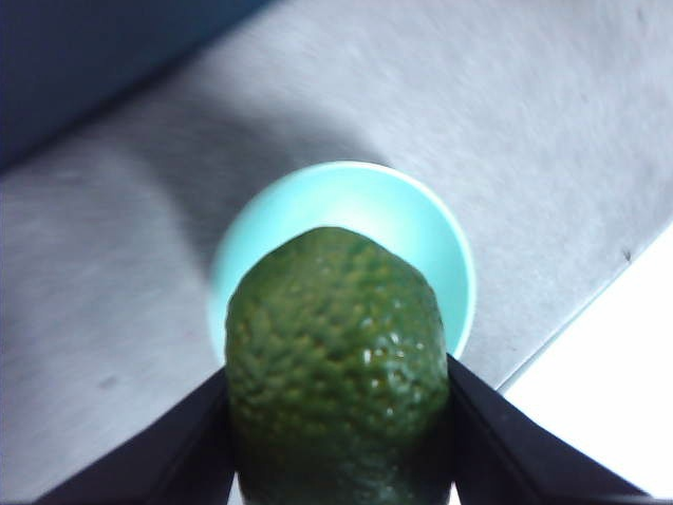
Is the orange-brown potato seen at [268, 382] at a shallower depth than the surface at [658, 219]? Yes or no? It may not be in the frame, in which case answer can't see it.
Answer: can't see it
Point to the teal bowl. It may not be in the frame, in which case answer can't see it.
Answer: [347, 206]
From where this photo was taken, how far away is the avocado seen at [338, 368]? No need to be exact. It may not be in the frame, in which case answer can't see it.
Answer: 8 centimeters
